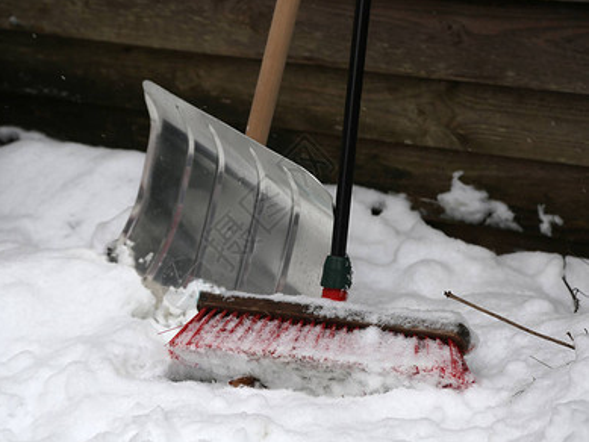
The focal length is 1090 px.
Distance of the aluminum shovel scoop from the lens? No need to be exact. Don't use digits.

One hundred seventy-four centimetres

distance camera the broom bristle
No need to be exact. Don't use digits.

One hundred forty-eight centimetres

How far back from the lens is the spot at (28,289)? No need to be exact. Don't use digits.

One hundred seventy-one centimetres

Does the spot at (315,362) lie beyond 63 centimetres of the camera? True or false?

True

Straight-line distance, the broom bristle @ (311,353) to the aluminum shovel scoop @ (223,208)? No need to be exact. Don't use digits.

Thirty-five centimetres

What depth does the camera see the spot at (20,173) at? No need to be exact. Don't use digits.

Two hundred twelve centimetres

